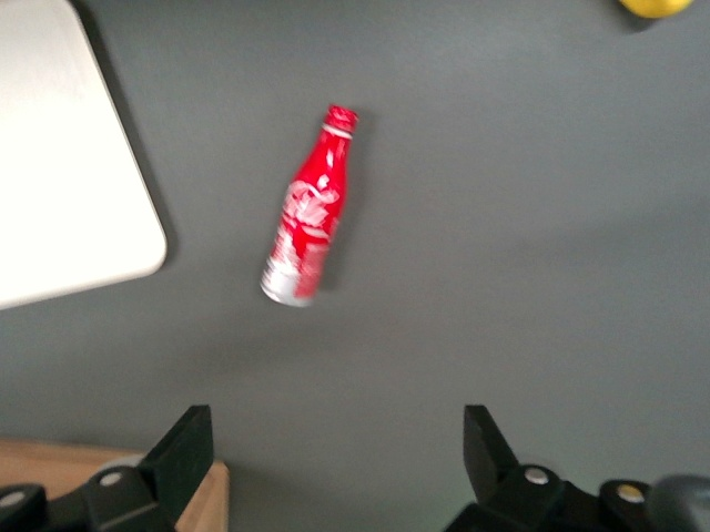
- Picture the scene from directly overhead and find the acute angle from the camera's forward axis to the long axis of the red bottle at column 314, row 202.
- 18°.
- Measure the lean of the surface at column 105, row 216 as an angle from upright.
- 89°.
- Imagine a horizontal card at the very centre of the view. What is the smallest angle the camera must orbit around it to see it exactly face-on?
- 18°.
